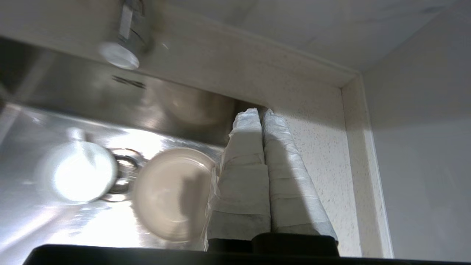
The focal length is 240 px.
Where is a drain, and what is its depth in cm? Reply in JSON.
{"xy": [130, 159], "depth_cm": 51.4}
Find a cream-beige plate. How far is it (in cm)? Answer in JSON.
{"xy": [170, 192], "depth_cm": 51.6}
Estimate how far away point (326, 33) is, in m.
0.395
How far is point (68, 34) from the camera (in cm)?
34.5
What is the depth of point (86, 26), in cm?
35.8
